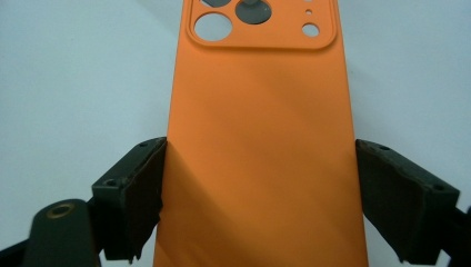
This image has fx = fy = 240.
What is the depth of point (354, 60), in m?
0.18
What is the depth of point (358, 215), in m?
0.08
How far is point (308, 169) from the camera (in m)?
0.08
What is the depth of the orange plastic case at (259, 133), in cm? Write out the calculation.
Physical span ~ 6.4 cm
Edge pixels: (168, 133), (352, 133)
Span in the image = 352 - 168 = 184 px
Depth = focal length * physical span / span in the image = 240 * 6.4 / 184 = 8.3 cm
